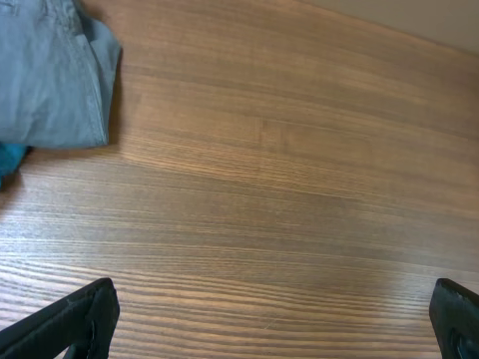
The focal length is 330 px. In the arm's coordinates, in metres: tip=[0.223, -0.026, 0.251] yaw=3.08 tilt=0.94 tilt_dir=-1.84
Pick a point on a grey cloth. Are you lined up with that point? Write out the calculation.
Grey cloth: pixel (38, 51)
Going straight down, the gripper lands at: (203, 325)
Error right in the image ≈ -0.193 m
Error up in the image ≈ 0.246 m
Image right, in the arm's axes = (cos(yaw), sin(yaw)) = (cos(3.08), sin(3.08)) = (-0.998, 0.062)
Image up, in the arm's axes = (-sin(yaw), cos(yaw)) = (-0.062, -0.998)
Move = error right × image right + error up × image up = -0.193 × (-0.998, 0.062) + 0.246 × (-0.062, -0.998) = (0.177, -0.257) m
New position = tip + move = (0.223, -0.026) + (0.177, -0.257) = (0.400, -0.283) m
Distance to move = √(0.177² + (-0.257)²) = 0.312 m
Lined up (within 0.02 m)? 0.312 ≥ 0.02, so no
